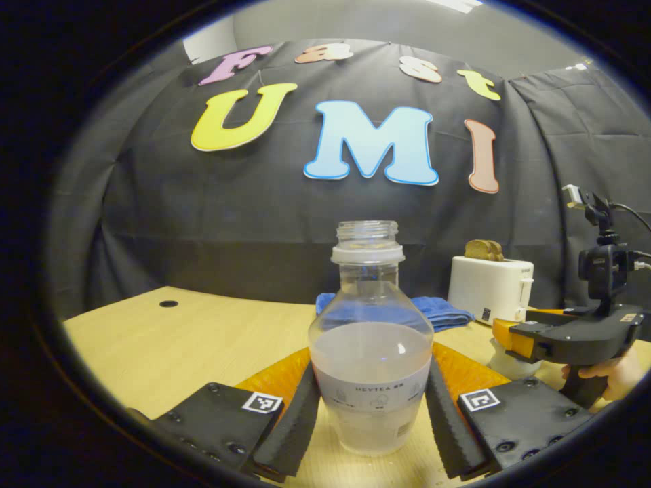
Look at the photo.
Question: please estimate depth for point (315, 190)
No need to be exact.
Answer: About 57 cm.

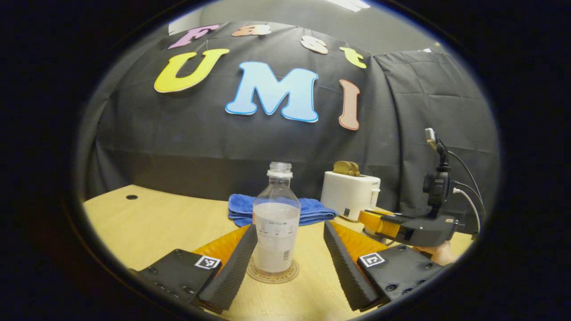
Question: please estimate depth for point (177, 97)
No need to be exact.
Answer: About 42 cm.

